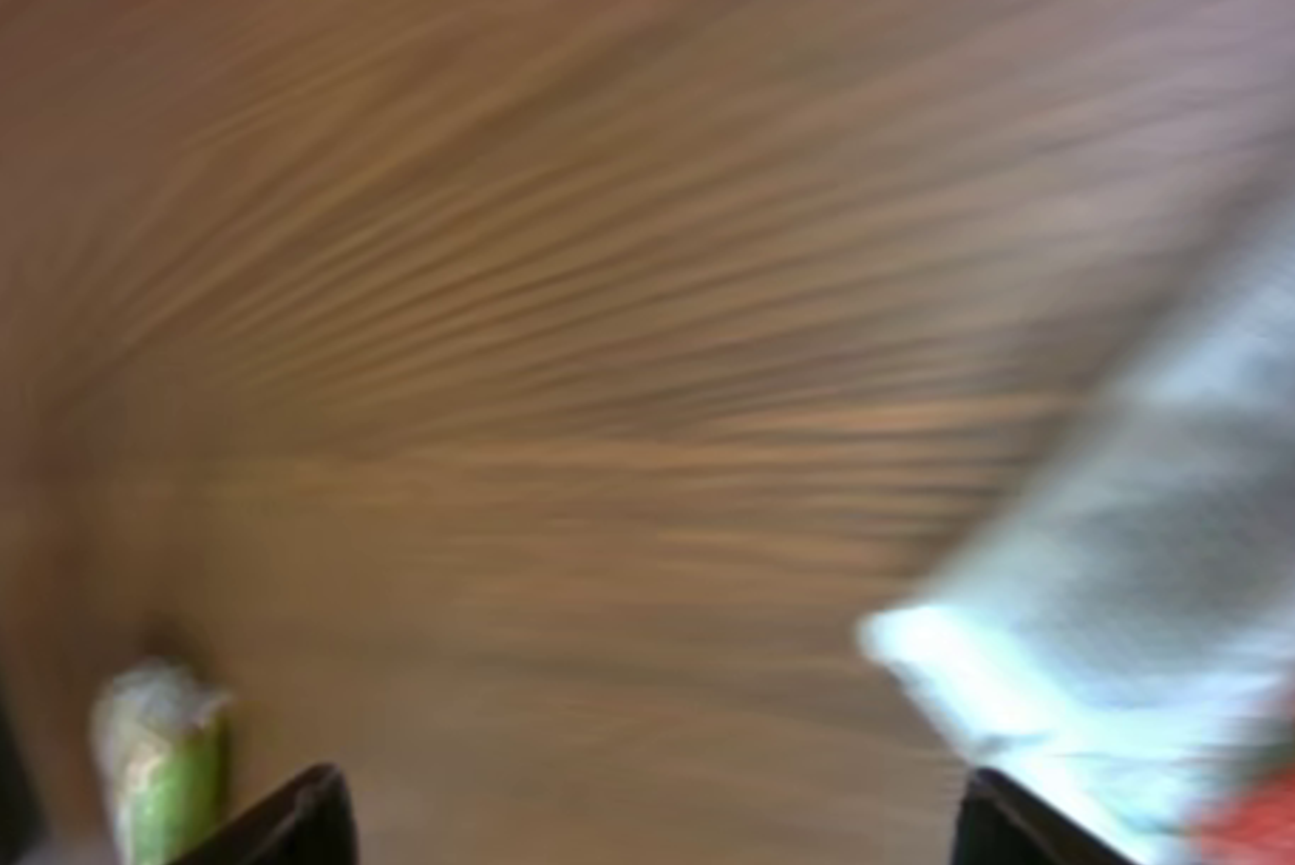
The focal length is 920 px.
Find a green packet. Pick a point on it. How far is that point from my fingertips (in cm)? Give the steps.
Where the fingertips would meet: at (647, 818), depth ≈ 9.5 cm
Green packet: at (162, 710), depth ≈ 44.1 cm
Ahead = object depth - fingertip depth = 44.1 - 9.5 = 34.6 cm
Right of the fingertips ≈ -23.5 cm
Down from the fingertips ≈ 7.6 cm
Total distance = √(ahead² + right² + down²) = √(34.6² + (-23.5)² + 7.6²) = 42.5 cm
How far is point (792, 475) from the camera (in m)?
0.238
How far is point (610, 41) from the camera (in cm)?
23.0
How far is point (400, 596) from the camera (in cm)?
33.8
